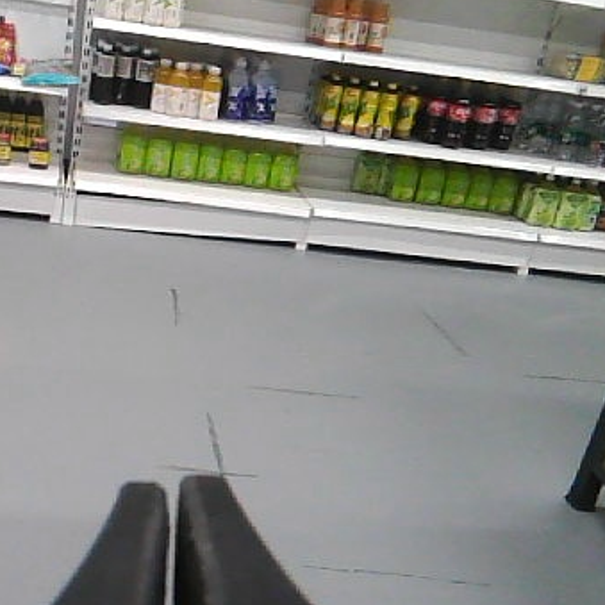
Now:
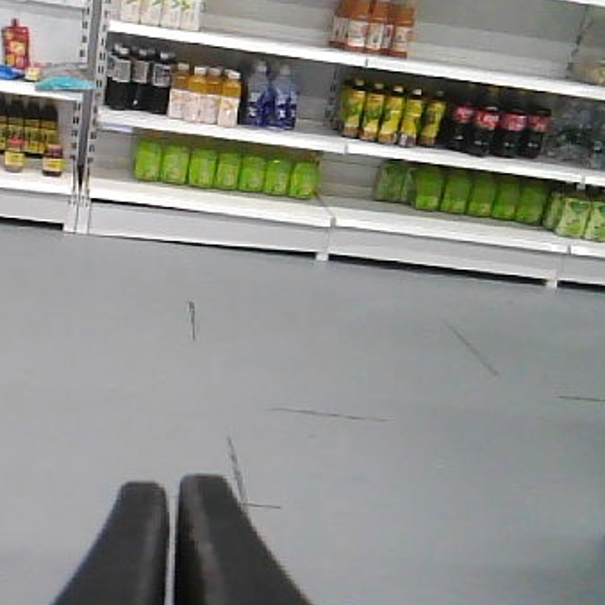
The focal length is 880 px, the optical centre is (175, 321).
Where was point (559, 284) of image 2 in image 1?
[530, 271]
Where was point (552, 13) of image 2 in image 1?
[521, 10]
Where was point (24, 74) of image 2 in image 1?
[10, 69]
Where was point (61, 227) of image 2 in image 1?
[48, 218]
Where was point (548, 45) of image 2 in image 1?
[519, 41]
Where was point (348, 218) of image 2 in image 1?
[327, 209]
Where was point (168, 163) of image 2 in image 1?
[152, 156]
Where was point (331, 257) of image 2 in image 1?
[309, 247]
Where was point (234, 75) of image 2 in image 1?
[215, 71]
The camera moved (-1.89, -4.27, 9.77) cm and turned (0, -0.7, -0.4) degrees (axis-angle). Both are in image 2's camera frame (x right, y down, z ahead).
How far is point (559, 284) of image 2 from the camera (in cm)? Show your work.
Same point in image 1: (530, 271)
Lens distortion: small
Without the rotation = (530, 271) rotated by (0, 0.7, 0.4) degrees = (543, 273)
Parallax in x = 543 - 559 = -16 px
Pixels from centre = 543 - 175 = 368 px
Depth = (focal length * move right - pixels from centre * move ahead) / parallax = (880 * (-1.89) - 368 * 9.77) / (-16) = (-1663.2 - 3595.36) / (-16) = -5258.56 / (-16) = 328.7 cm
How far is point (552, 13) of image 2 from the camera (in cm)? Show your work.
Same point in image 1: (521, 10)
Lens distortion: small
Without the rotation = (521, 10) rotated by (0, 0.7, 0.4) degrees = (536, 11)
Parallax in x = 536 - 552 = -16 px
Pixels from centre = 536 - 175 = 361 px
Depth = (focal length * move right - pixels from centre * move ahead) / parallax = (880 * (-1.89) - 361 * 9.77) / (-16) = (-1663.2 - 3526.97) / (-16) = -5190.17 / (-16) = 324.4 cm
